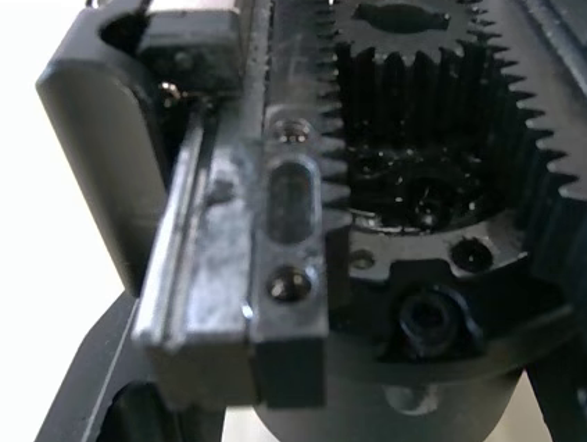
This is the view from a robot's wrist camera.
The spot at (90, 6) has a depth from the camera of 6.4 centimetres.
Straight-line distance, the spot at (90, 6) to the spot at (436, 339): 5.3 centimetres.
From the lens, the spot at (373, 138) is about 7.2 centimetres away.
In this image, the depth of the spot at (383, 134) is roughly 7.1 centimetres.
